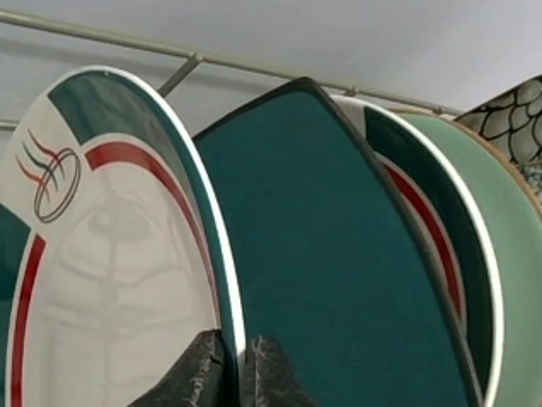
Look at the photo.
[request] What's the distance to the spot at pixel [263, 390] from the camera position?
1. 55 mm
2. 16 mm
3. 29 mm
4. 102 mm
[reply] 4. 102 mm
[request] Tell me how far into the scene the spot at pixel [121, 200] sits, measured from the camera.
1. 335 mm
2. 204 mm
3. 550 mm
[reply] 2. 204 mm
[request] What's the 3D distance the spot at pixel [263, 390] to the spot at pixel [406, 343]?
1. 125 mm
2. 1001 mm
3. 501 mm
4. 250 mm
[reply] 1. 125 mm
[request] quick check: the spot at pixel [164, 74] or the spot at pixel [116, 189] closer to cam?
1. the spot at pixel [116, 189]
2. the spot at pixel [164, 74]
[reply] 1. the spot at pixel [116, 189]
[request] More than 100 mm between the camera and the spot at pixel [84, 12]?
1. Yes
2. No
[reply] 1. Yes
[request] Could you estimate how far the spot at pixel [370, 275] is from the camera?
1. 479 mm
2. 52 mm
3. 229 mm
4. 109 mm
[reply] 3. 229 mm
